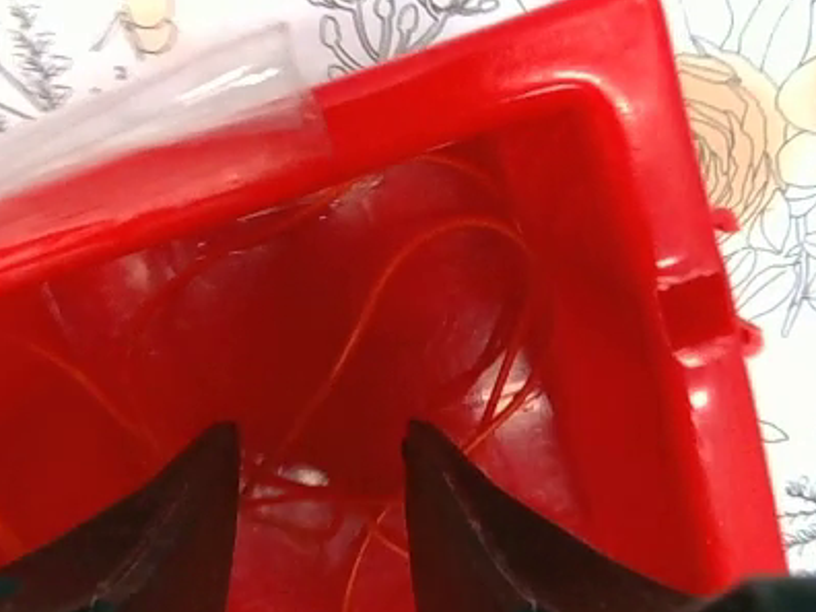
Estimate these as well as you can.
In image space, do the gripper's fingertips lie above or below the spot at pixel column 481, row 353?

The gripper's fingertips appear below the spot at pixel column 481, row 353 in the 2D image.

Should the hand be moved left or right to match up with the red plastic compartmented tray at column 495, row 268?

Right, judging by the image.

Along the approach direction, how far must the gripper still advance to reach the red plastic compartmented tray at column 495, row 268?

About 0.034m, forward only.

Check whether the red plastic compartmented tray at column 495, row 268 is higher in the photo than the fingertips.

Yes.

